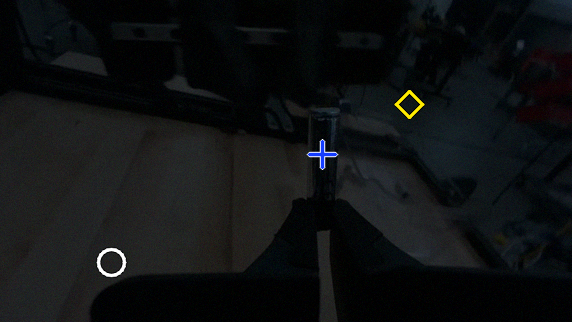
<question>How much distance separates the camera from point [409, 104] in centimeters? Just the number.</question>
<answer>378.8</answer>
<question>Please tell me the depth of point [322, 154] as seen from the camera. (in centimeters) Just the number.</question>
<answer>9.9</answer>
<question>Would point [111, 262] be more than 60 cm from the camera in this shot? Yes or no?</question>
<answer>No</answer>
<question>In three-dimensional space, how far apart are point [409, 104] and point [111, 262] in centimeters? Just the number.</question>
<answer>401.6</answer>
